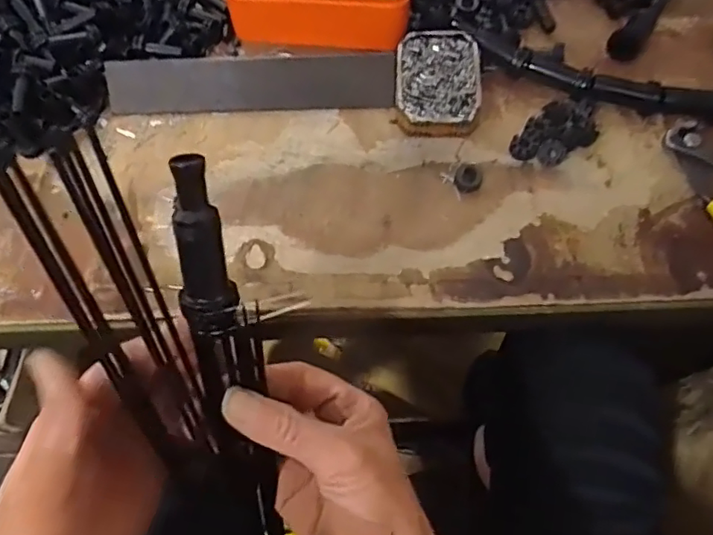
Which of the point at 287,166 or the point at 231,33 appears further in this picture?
the point at 231,33

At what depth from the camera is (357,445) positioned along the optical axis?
273 millimetres

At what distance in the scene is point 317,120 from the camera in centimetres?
44.7

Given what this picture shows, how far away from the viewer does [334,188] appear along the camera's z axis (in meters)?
0.421

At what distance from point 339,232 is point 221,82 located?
0.151 m

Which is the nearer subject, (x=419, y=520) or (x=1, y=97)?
(x=419, y=520)

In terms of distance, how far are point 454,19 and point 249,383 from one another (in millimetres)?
334

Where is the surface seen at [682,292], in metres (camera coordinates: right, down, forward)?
(0.207, 0.016, 0.375)

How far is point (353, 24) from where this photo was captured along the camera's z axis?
45.3cm

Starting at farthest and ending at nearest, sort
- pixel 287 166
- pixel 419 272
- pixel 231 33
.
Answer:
1. pixel 231 33
2. pixel 287 166
3. pixel 419 272

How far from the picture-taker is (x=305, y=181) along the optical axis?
42.5cm

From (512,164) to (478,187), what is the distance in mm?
33

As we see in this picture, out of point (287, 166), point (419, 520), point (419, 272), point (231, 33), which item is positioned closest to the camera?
point (419, 520)

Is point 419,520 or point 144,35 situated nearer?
point 419,520

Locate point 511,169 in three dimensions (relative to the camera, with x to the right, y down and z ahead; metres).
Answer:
(0.111, -0.070, 0.422)

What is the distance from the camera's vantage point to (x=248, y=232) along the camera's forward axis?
40.6cm

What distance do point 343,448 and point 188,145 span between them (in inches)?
10.71

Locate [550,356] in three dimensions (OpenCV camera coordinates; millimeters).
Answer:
(142, 65, 433)

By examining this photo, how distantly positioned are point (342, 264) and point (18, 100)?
0.264 metres

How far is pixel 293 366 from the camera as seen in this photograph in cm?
29.8

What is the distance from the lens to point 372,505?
25.8cm

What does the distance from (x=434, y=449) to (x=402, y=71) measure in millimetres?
695

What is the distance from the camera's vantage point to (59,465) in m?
0.236
